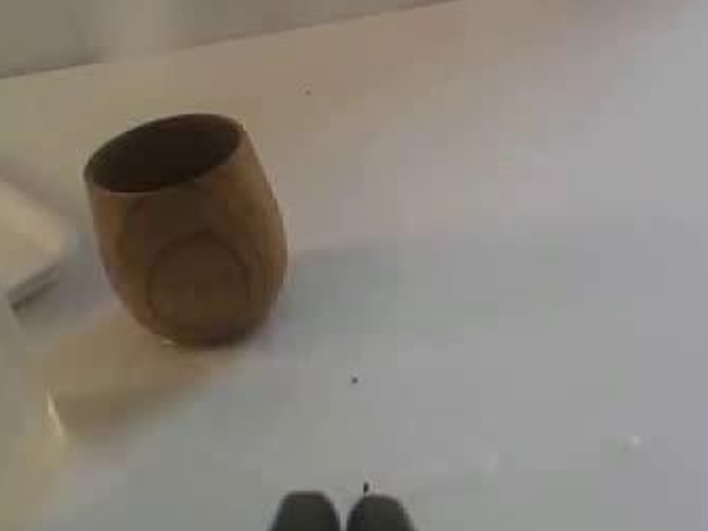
- How much is the width of the wooden cup? A rough figure will do. Tell me briefly.
- Maybe 8 cm.
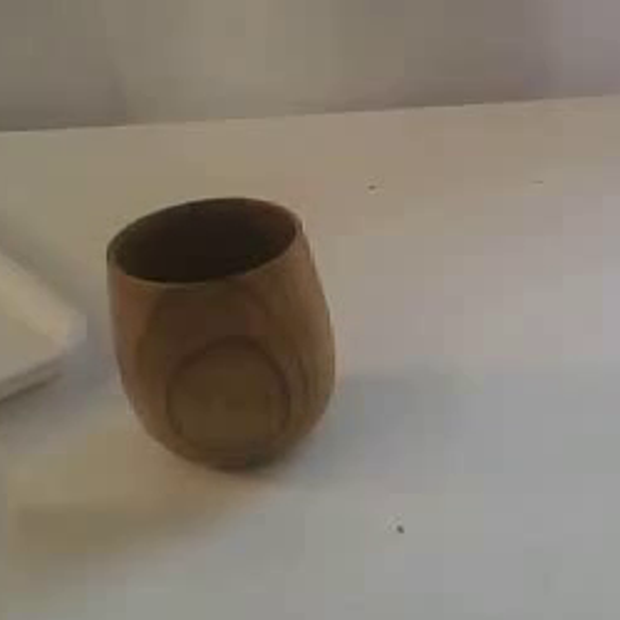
- How much is the width of the brown wooden cup? A rough figure will do. Tell me briefly.
- Maybe 8 cm.
